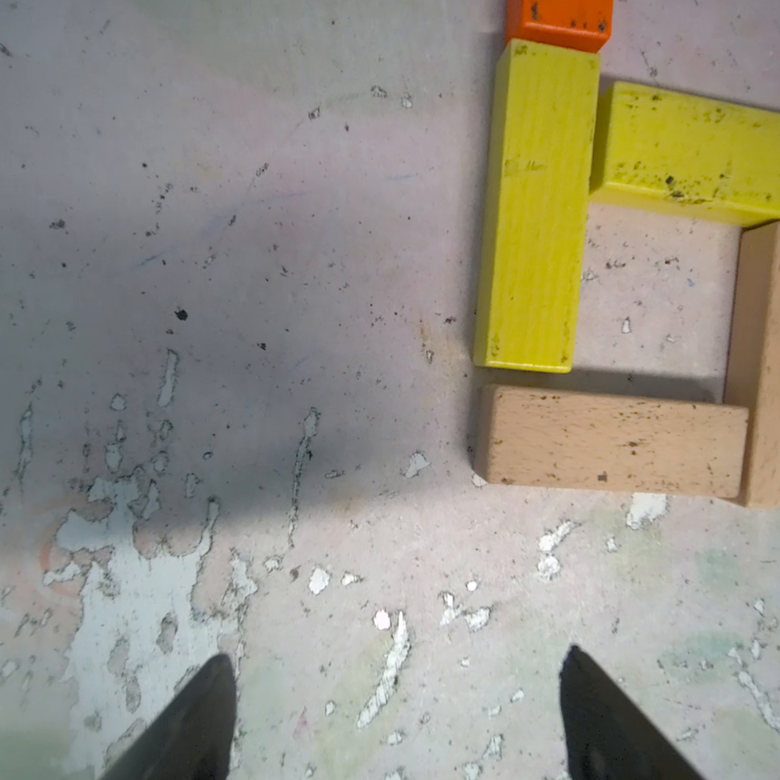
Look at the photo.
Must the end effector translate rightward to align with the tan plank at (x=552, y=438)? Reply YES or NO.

YES

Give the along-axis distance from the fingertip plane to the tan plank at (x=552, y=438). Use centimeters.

6.2

